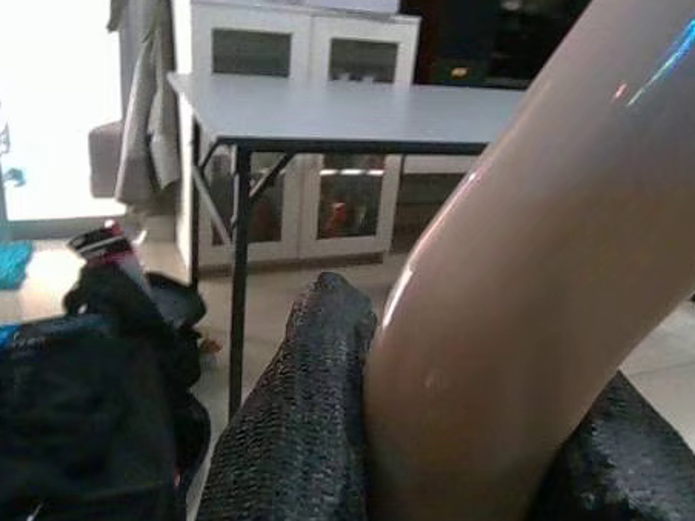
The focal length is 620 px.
Prompt: In three-dimensional space, how far apart are the spot at (159,464) and the spot at (532,494)?
A. 1573 mm
B. 578 mm
C. 350 mm
D. 953 mm
Response: D.

Prompt: In three-dimensional space, how far apart are the spot at (528,139) and the spot at (282,126)?
A. 1015 mm
B. 3314 mm
C. 1506 mm
D. 2234 mm
Response: A.

Prompt: In three-dimensional space, how far apart are the spot at (594,415) and the spot at (111,242)?
A. 1345 mm
B. 2467 mm
Response: A.

Prompt: How far away from the viewer does the spot at (282,126) sit?
A. 1674 mm
B. 1045 mm
Response: B.

Prompt: How far does the camera sit from the spot at (159,464)?
A. 460 mm
B. 927 mm
Response: B.

Prompt: Compared with the spot at (111,242), is the spot at (405,515) closer to the camera?
A. Yes
B. No
Response: A.

